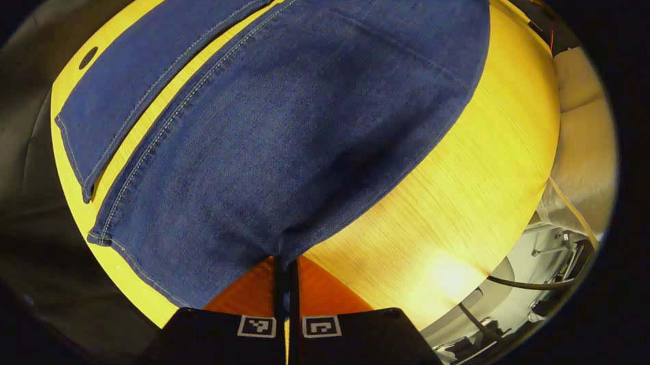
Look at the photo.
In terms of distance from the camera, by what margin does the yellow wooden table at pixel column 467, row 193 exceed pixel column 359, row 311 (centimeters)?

4.6

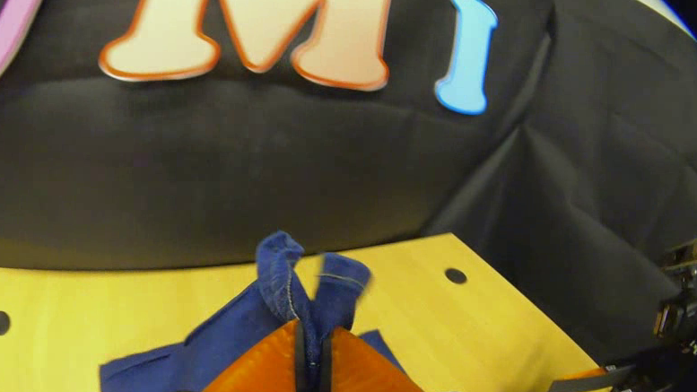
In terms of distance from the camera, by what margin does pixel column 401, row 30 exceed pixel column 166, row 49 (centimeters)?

12.5

